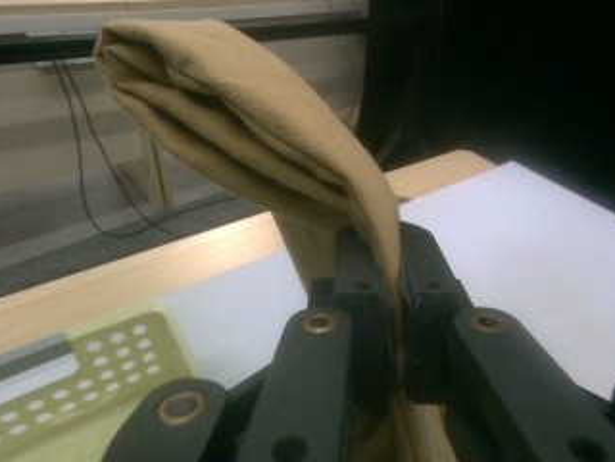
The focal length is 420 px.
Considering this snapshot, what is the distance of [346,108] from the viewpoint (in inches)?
76.33

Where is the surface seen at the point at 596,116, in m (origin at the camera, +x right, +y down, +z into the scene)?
(0.627, -0.248, 0.850)

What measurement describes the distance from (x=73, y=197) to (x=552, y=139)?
5.034 ft

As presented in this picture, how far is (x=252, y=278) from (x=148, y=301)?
111 millimetres

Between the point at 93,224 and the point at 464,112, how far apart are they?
4.351 feet

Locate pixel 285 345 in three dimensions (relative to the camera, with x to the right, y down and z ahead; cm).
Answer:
(-0.3, 1.8, 6.6)

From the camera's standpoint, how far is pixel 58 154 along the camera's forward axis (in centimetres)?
130.3

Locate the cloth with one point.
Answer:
[250,126]

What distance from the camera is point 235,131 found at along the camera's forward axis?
0.345 feet

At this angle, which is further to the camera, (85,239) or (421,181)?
(85,239)

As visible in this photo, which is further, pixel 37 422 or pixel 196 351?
pixel 196 351

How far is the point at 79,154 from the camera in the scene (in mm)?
1341

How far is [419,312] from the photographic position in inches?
3.06

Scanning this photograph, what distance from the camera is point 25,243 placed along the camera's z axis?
1454mm

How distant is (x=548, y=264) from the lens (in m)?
0.493

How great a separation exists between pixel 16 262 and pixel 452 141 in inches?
57.91

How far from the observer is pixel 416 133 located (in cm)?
161.5

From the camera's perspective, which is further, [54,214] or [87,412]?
[54,214]
